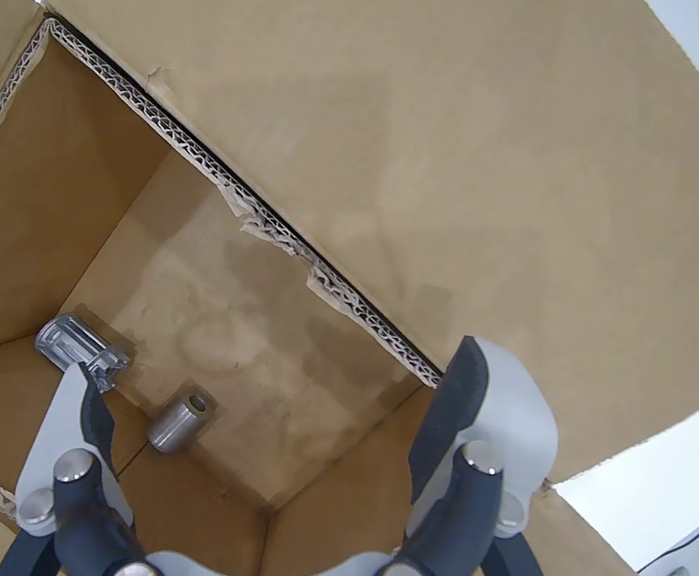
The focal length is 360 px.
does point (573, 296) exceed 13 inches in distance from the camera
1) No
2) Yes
1
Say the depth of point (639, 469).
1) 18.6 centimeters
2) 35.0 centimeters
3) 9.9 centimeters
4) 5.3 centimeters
2
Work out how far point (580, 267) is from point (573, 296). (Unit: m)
0.011 meters
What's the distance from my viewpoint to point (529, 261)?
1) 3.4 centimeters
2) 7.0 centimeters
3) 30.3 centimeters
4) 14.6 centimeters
4
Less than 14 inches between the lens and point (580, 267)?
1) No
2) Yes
2
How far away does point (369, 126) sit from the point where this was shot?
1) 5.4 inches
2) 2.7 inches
1
